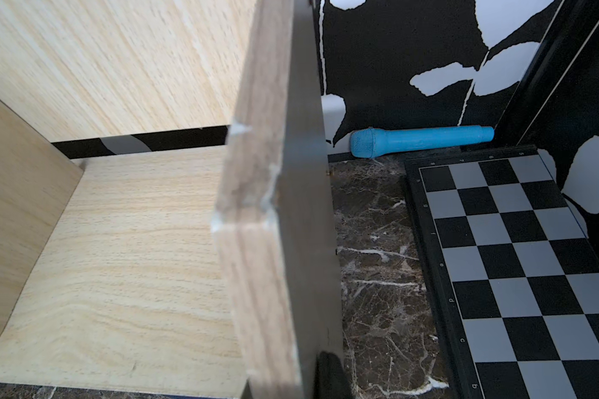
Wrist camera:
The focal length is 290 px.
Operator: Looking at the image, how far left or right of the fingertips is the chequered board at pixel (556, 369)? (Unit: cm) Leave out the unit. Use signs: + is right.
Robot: 25.9
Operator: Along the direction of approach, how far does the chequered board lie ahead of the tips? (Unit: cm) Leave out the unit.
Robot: 12.2
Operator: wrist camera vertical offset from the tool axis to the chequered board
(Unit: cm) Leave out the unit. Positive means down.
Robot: 17.6
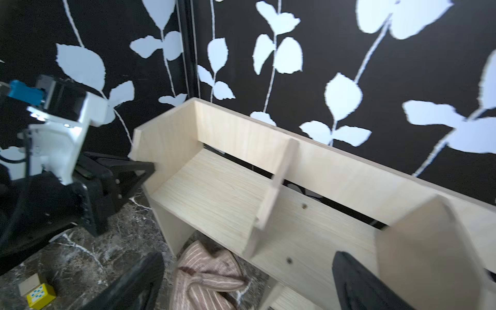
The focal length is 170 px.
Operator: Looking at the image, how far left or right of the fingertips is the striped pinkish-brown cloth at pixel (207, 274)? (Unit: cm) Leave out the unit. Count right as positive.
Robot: -9.8
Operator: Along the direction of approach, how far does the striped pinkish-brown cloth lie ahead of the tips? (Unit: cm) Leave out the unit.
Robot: 20.7
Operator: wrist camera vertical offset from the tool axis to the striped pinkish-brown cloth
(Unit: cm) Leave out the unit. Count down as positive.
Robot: 35.2
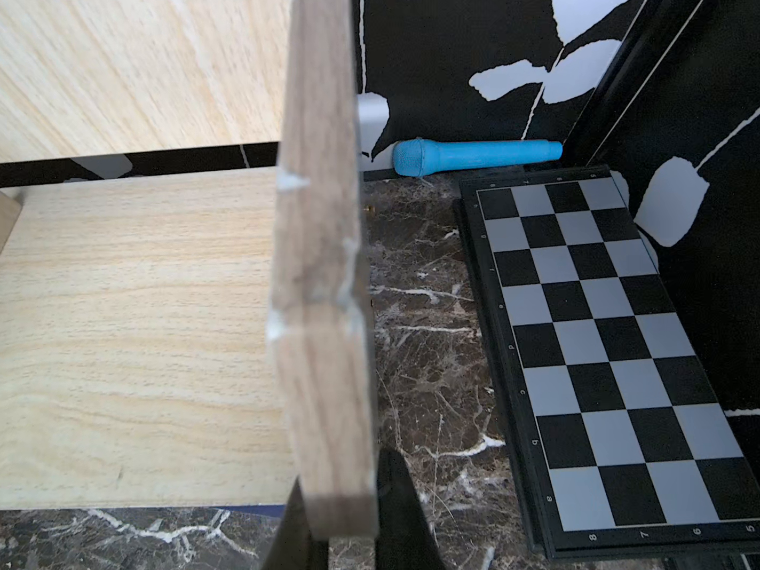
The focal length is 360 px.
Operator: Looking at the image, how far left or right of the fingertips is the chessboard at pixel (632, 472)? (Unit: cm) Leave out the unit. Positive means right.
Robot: 23.6
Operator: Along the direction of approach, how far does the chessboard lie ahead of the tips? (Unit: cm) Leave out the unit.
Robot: 13.3
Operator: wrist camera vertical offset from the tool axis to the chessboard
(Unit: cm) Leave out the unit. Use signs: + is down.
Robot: 19.3
